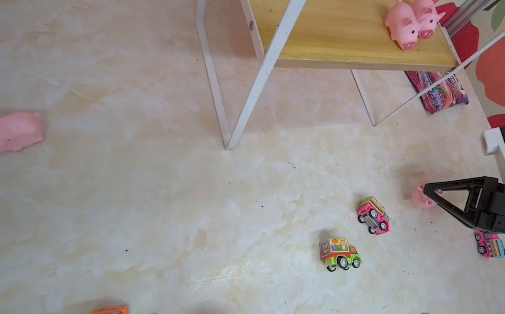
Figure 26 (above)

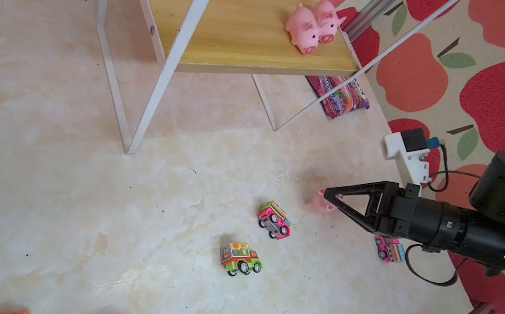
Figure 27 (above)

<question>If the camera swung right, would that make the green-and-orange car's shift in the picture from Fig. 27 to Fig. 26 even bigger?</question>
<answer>no</answer>
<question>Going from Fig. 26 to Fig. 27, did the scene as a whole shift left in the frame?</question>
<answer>yes</answer>
